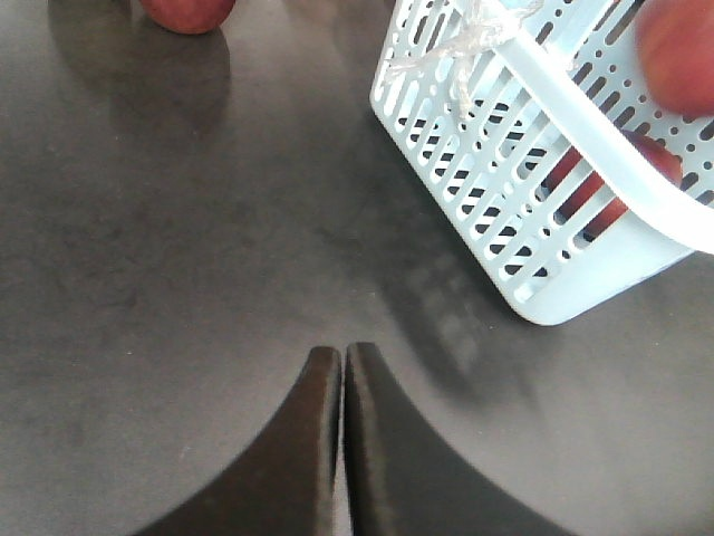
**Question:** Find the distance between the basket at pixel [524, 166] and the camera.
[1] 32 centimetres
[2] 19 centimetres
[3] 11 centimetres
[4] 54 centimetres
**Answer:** 1

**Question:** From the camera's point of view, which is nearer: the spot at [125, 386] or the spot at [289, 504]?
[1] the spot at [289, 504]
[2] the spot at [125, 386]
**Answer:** 1

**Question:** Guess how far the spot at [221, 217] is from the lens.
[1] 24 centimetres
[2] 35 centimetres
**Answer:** 2

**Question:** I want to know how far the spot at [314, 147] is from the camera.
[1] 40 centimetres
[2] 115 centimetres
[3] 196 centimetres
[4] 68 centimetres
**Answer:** 1

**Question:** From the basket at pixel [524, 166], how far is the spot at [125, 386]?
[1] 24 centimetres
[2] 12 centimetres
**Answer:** 1

